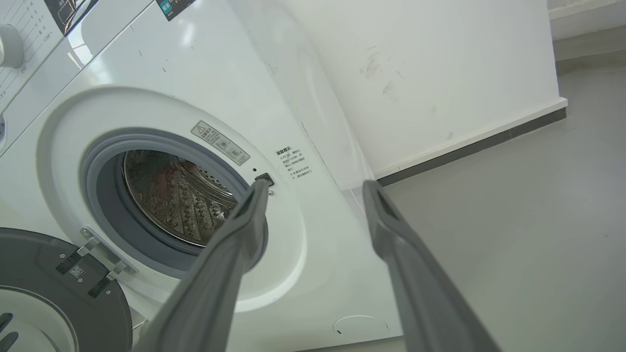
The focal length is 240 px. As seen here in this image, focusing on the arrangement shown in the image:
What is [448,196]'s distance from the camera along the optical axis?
0.800 metres

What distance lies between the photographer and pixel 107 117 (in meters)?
0.334

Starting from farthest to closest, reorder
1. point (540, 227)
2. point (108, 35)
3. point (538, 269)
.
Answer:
point (540, 227) > point (538, 269) > point (108, 35)

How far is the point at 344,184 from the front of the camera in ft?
1.235

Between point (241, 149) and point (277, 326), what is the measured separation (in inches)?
17.06

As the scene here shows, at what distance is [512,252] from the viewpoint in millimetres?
561

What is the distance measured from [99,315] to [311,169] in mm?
517

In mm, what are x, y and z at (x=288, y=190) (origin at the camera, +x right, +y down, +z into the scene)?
(-33, 23, 344)

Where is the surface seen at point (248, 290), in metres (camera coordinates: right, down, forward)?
(-0.135, 0.250, 0.514)

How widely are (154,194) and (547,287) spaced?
3.191ft

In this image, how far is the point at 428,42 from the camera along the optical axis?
0.746 meters

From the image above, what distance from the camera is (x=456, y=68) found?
766mm

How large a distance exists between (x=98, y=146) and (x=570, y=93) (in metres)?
1.446

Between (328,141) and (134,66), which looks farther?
(328,141)

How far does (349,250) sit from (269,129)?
0.232 metres

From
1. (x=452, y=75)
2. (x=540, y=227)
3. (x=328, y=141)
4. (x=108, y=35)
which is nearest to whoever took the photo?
(x=108, y=35)

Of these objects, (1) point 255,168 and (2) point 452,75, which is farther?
(2) point 452,75

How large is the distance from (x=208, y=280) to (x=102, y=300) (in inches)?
23.36

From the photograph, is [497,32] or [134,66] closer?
[134,66]

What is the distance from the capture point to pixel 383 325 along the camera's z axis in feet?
1.640

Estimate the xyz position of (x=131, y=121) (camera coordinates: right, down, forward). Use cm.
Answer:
(-25.3, -7.3, 33.4)

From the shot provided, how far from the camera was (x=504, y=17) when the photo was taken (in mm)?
686

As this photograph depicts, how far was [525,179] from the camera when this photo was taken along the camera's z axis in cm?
69.8
